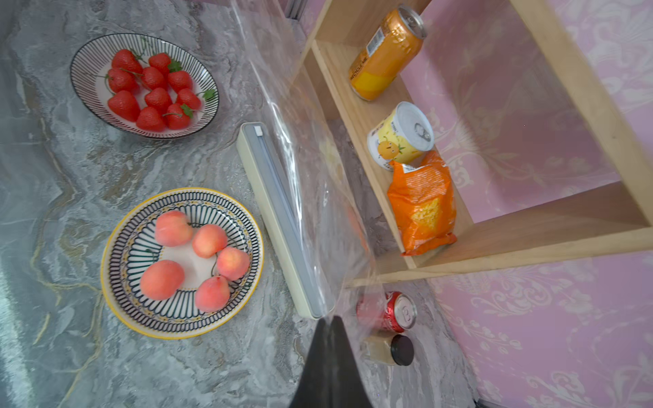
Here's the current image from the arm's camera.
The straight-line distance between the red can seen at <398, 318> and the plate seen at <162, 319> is 36.4 cm.
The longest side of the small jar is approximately 10.4 cm.
